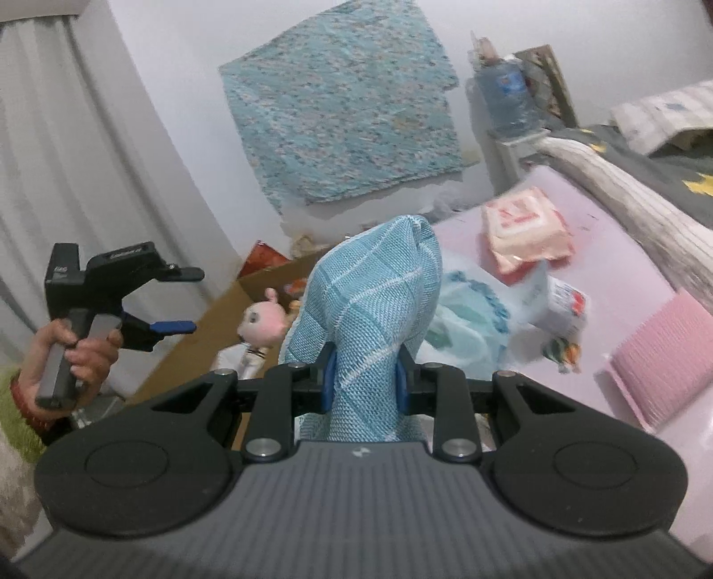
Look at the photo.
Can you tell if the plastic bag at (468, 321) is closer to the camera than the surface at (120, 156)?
Yes.
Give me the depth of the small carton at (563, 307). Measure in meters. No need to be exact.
0.25
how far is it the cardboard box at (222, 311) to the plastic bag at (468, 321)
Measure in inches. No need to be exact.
19
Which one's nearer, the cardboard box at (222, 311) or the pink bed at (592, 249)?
pink bed
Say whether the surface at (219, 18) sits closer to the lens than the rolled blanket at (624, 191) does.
No.
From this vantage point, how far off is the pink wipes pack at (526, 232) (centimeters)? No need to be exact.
40
